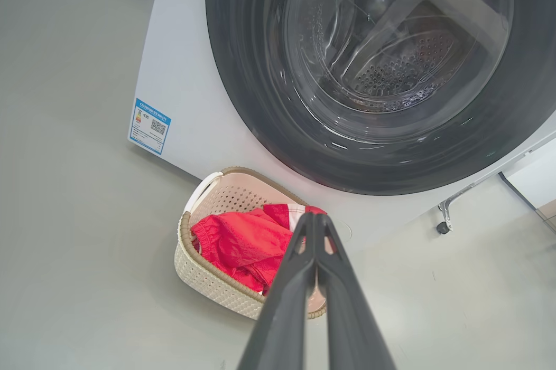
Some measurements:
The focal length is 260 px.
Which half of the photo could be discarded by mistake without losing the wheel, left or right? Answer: Left
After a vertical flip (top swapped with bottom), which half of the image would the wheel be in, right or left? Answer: Right
